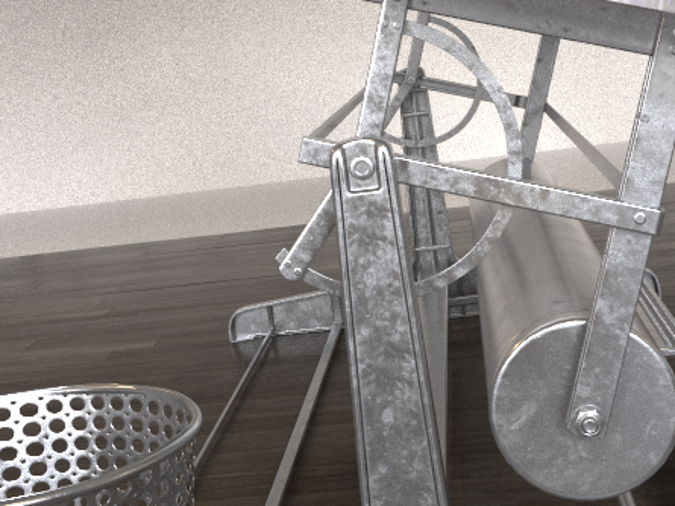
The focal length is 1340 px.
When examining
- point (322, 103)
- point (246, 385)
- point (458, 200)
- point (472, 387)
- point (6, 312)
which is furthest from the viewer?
point (322, 103)

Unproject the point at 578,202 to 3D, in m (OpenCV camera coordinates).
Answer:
(0.24, -0.05, 1.34)

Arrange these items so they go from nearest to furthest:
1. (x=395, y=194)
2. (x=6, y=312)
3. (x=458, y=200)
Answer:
1. (x=395, y=194)
2. (x=6, y=312)
3. (x=458, y=200)

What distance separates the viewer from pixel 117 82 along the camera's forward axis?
6.42m

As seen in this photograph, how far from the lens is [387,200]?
1310 millimetres

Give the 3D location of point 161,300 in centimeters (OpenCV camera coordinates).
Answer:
(-49, 13, 375)

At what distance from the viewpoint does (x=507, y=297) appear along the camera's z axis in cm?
165

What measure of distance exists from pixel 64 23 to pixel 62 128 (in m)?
0.51

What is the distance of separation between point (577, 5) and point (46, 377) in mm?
1968

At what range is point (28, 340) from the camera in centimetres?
345

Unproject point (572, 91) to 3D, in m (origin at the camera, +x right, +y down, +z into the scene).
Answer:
(1.09, -0.75, 6.25)

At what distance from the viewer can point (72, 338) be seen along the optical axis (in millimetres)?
3396

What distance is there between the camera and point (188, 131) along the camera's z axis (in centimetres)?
643

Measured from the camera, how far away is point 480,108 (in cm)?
630

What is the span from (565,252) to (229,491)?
0.68 m

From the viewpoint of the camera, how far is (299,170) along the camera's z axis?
6.42 meters

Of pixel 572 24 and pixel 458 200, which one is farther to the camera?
pixel 458 200

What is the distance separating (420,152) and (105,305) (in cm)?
120

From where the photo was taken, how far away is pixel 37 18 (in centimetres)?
639

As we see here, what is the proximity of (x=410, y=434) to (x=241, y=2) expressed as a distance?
5162 mm

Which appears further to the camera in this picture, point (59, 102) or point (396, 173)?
point (59, 102)

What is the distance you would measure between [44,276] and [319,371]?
200 centimetres
